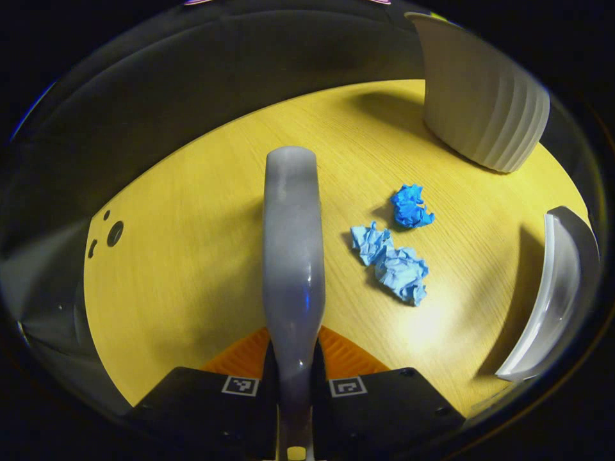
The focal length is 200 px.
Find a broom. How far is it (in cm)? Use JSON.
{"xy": [292, 256], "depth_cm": 10.5}
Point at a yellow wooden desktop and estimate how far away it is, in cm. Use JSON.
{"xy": [194, 269], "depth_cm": 18.6}
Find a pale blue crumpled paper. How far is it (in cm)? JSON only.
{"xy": [393, 264], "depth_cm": 15.0}
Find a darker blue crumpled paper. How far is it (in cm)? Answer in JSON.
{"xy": [412, 206], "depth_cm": 16.7}
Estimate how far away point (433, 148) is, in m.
0.21
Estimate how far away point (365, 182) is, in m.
0.20
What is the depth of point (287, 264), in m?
0.10
